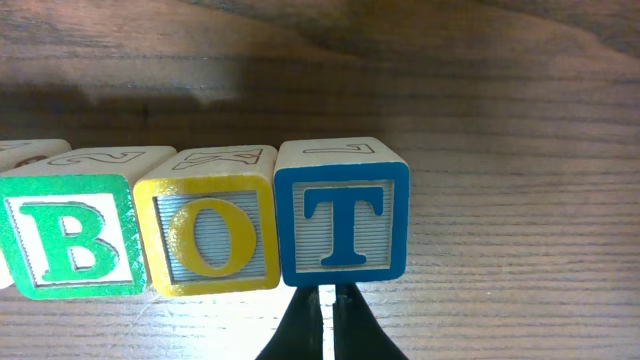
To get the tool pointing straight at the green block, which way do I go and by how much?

Left 2.1 in, then up 1.2 in.

